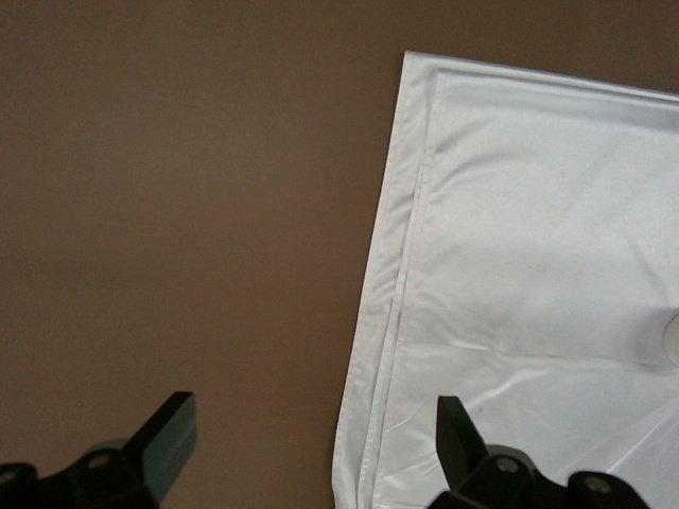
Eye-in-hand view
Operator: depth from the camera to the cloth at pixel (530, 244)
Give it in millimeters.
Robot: 545
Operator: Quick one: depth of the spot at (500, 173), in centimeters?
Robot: 53.2
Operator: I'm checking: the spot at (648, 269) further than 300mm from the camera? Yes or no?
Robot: yes
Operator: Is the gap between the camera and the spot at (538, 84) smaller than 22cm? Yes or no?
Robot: no
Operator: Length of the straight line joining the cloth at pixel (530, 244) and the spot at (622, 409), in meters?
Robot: 0.277
